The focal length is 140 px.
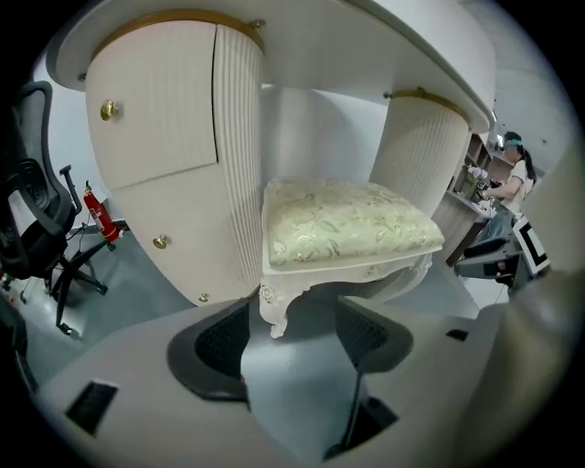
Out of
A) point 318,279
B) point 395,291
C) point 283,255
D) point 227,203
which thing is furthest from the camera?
point 395,291

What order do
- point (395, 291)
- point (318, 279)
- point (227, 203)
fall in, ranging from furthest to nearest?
point (395, 291)
point (227, 203)
point (318, 279)

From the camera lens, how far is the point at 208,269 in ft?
0.962

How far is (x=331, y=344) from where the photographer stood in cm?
36.5

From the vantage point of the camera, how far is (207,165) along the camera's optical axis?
17.6 cm

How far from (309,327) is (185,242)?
1.425 feet

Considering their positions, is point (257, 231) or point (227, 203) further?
point (257, 231)

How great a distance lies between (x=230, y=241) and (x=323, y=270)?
0.722 feet

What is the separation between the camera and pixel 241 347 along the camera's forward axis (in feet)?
0.235

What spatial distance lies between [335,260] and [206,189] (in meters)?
0.217

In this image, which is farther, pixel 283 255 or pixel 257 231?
pixel 257 231

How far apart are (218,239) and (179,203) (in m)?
0.103

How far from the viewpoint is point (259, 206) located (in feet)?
1.019

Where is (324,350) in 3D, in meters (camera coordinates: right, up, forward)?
(0.092, -0.367, 0.349)

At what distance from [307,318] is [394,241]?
40.1 centimetres

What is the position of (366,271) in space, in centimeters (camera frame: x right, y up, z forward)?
(10.5, -5.6, 18.4)

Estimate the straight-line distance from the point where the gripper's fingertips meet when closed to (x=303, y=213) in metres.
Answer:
0.097

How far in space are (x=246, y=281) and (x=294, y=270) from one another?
0.322 metres

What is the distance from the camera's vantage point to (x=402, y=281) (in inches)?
11.39

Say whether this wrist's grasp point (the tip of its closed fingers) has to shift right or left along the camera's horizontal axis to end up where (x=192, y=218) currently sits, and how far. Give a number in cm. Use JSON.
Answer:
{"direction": "left", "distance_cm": 18.4}

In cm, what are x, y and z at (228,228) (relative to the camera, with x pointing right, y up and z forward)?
(-13.2, 1.0, 26.4)

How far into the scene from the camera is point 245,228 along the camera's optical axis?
0.298 meters

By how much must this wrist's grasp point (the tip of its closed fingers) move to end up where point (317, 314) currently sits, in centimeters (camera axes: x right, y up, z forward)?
(7.3, -23.6, 33.2)

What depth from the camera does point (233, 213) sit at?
0.254 metres

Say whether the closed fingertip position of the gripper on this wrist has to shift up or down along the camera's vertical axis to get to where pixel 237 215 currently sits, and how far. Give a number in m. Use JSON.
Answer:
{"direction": "up", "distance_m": 0.088}

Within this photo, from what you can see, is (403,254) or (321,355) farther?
(321,355)

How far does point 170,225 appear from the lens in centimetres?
19.3
